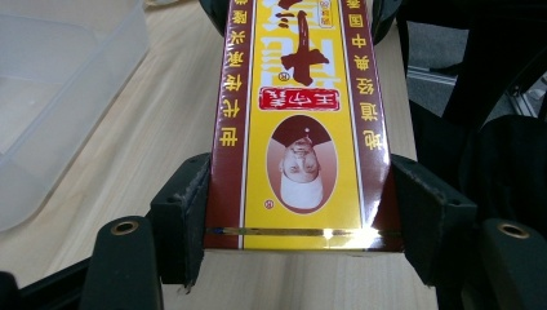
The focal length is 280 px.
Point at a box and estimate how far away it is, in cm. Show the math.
Position in the image: (302, 190)
Edges: (217, 125), (385, 125)
Span in pixels = 385 - 217 = 168 px
Real span ≈ 5.3 cm
Distance = focal length × real span / span in pixels = 280 × 5.3 / 168 = 8.8 cm
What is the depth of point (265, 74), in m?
0.093
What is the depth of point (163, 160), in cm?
21.1
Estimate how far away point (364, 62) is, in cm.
9.6
